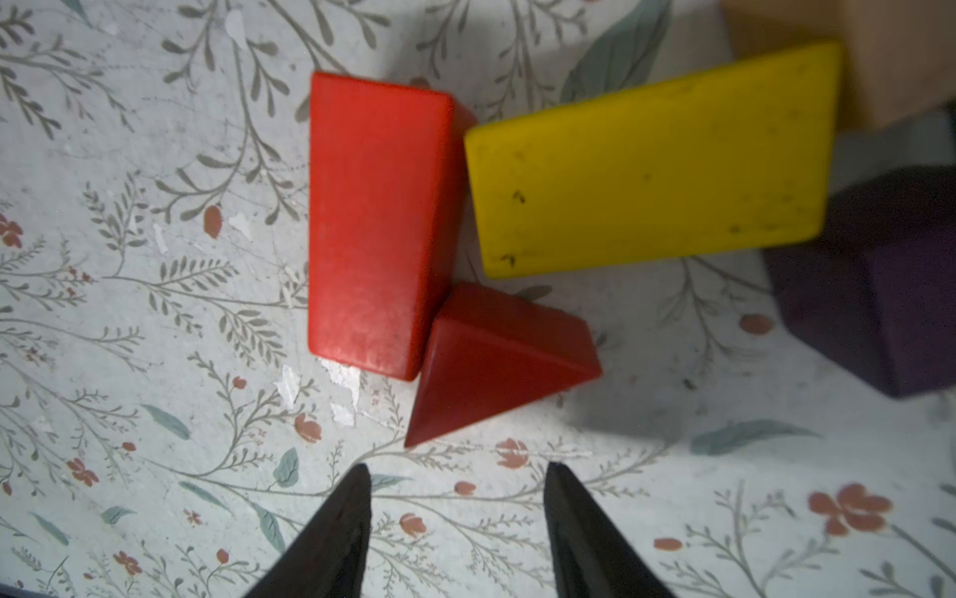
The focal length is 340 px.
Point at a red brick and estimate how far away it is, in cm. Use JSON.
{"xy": [378, 222], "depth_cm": 7.2}
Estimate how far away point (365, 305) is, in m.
0.078
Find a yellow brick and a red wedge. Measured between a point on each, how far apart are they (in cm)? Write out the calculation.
Yellow brick: pixel (652, 161), depth ≈ 6.0 cm
Red wedge: pixel (496, 363), depth ≈ 7.9 cm
Gap in the image plane ≈ 4.6 cm
Depth gap = 7.9 − 6.0 = 1.9 cm
Distance = √(gap in the image plane² + depth gap²) = √(4.6² + 1.9²) = 5.0 cm
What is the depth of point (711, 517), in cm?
10.9
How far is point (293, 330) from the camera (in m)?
0.122
